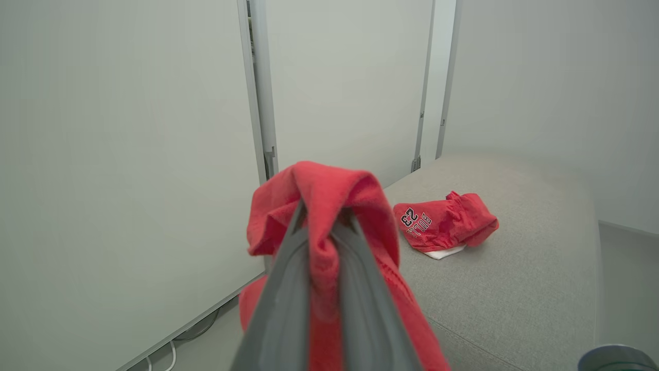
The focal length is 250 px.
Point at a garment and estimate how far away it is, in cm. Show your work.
Position in the image: (443, 225)
Opposite edges: (404, 234), (492, 214)
Apparent size = √((492 - 404)² + (234 - 214)²) = 90 px
Physical size ≈ 16.7 cm
Distance = focal length · physical size / apparent size = 250 · 16.7 / 90 = 46.4 cm
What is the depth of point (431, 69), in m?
1.34
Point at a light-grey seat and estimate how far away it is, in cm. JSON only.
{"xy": [506, 294], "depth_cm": 40.1}
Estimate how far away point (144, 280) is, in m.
0.57
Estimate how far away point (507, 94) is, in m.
1.13
